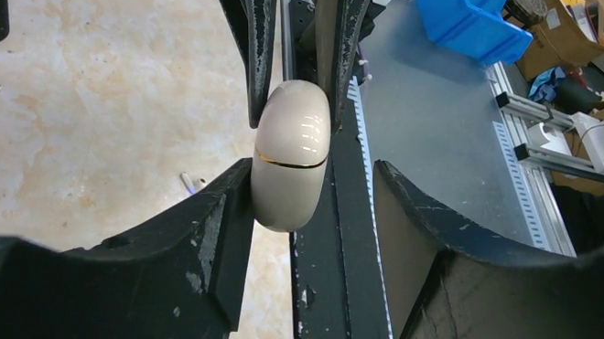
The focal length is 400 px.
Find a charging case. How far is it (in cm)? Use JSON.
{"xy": [287, 157], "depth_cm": 11.2}
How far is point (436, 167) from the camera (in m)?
0.639
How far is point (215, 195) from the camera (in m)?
0.104
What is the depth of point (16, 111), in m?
0.362
